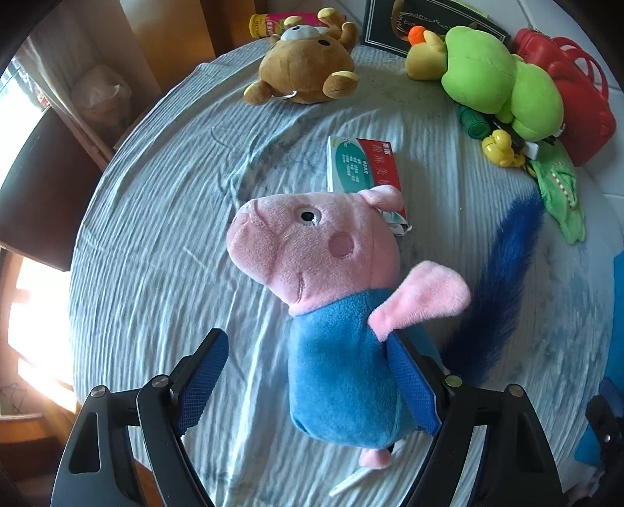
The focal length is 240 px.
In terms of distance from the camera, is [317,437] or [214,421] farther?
[214,421]

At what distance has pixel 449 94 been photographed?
0.730 feet

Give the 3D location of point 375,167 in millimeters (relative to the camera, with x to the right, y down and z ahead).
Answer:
(68, -99, 219)

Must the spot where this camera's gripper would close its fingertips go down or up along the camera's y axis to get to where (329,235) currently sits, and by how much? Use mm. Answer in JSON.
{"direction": "up", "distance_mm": 52}

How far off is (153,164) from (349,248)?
0.947 feet

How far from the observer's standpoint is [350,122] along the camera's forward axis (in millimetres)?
260

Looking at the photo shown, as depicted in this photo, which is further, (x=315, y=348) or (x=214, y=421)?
(x=214, y=421)

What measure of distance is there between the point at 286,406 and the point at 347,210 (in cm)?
16.4

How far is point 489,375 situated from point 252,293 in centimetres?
25.9

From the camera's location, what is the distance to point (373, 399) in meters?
0.103

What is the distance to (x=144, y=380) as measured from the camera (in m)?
0.184

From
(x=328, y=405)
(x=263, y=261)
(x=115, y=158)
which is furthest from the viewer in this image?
(x=115, y=158)

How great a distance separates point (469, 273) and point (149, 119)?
19.90 inches

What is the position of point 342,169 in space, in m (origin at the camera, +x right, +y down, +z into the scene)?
(0.033, -0.094, 0.218)

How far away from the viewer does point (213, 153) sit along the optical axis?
9.90 inches

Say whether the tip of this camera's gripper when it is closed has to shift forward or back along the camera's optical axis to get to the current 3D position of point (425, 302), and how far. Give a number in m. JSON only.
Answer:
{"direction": "back", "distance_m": 0.018}

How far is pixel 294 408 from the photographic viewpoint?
0.120 m

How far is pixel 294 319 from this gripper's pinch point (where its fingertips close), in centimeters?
1.2

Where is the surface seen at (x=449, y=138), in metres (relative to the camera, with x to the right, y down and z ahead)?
(0.199, -0.179, 0.259)

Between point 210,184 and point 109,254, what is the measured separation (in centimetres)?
15.6

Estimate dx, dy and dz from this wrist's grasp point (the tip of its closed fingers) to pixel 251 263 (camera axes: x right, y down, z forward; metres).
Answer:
(-0.031, -0.036, 0.004)

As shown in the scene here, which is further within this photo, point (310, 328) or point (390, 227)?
point (390, 227)

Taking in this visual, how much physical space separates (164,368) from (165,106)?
1.310 feet

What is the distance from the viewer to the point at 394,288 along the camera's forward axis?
13.6cm

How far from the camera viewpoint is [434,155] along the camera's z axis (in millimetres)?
250

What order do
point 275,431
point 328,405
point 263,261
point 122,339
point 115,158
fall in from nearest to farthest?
point 328,405 < point 263,261 < point 275,431 < point 122,339 < point 115,158

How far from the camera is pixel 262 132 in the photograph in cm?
25.8
